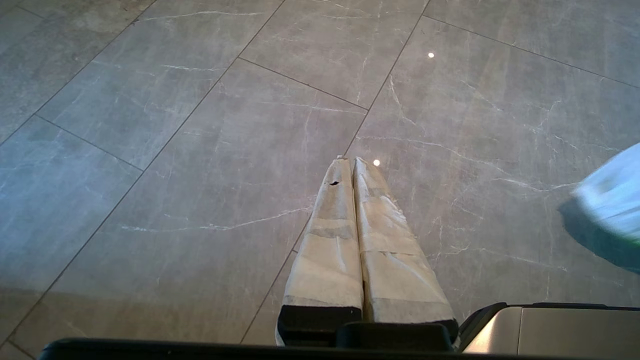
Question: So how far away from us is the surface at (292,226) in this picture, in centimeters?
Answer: About 72.7 cm.

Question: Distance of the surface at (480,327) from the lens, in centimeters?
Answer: About 41.4 cm.

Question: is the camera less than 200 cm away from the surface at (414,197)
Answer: Yep.

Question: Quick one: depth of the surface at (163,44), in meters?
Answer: About 0.955 m.

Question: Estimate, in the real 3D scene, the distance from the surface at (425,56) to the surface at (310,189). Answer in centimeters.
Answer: About 53.4 cm.

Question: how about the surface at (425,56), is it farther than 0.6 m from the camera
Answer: Yep.

